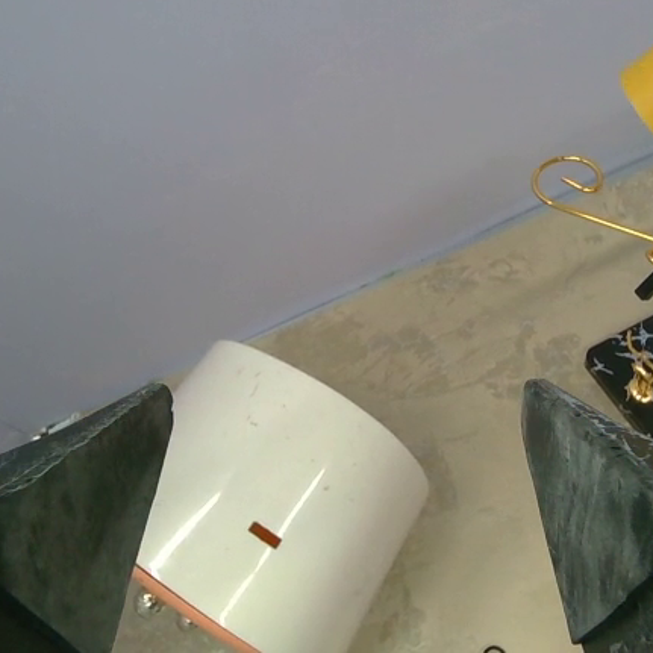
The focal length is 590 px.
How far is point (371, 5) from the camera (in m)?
0.527
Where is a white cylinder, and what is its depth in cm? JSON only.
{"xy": [282, 509], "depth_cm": 39.0}
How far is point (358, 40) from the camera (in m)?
0.546
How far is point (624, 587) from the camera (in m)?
0.089
